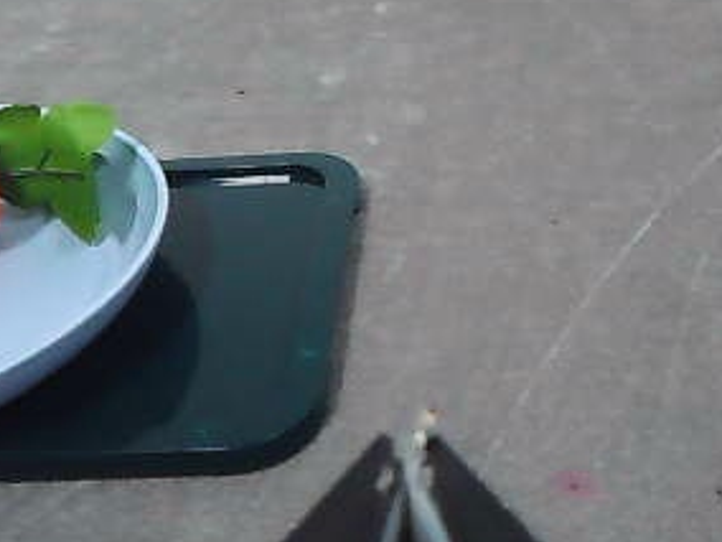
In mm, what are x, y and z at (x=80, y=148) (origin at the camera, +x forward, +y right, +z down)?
(379, -92, -40)

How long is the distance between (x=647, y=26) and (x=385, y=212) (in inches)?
7.60

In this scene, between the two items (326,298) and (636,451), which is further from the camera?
(326,298)

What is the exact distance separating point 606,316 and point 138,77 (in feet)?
0.885

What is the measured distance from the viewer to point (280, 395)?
0.318m

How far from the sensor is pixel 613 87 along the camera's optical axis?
47.4cm

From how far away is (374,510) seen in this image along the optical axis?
10.8 centimetres

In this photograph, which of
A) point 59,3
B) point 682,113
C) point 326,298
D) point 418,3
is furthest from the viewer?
point 59,3

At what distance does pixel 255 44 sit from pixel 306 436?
0.283 metres

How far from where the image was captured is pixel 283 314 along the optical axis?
1.165ft

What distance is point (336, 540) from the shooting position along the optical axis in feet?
0.332

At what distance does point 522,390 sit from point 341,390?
0.169 ft

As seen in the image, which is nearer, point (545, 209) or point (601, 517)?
point (601, 517)

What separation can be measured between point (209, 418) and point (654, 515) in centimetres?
12.0

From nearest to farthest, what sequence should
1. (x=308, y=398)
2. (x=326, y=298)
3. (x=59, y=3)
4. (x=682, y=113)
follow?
(x=308, y=398), (x=326, y=298), (x=682, y=113), (x=59, y=3)

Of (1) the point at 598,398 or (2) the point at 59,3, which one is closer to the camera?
(1) the point at 598,398

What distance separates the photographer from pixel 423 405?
322 mm

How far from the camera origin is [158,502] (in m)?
0.301

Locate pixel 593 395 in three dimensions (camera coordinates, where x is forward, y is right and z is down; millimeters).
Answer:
(318, 65, 35)

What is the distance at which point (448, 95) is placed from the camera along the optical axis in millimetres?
483

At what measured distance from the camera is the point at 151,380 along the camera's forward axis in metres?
0.333

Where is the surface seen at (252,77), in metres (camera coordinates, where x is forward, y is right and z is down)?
(0.516, -0.049, -0.087)

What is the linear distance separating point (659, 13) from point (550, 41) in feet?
0.192
